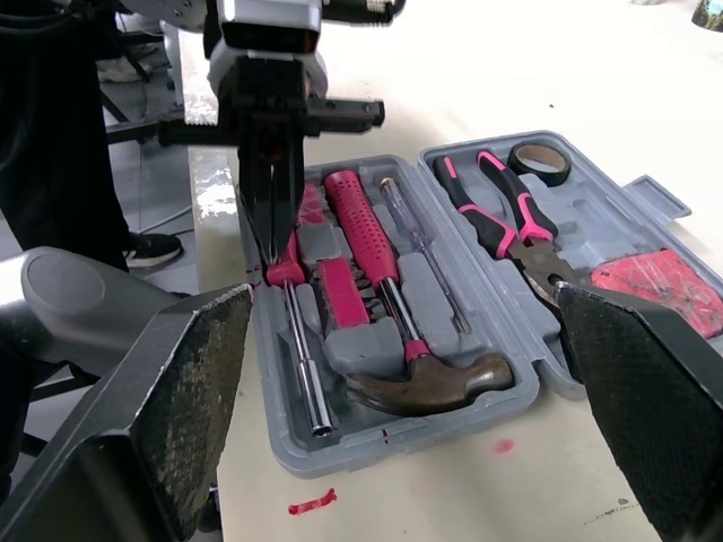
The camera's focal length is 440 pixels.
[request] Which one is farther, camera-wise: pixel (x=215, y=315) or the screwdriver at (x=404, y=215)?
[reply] the screwdriver at (x=404, y=215)
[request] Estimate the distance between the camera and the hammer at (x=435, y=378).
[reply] 19.6 cm
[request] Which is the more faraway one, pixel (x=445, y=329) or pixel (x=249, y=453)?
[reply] pixel (x=445, y=329)
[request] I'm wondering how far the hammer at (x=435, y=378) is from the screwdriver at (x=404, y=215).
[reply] 11.7 cm
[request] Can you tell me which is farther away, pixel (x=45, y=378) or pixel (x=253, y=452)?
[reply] pixel (x=45, y=378)
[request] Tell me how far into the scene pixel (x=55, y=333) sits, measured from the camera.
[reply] 32.5 cm
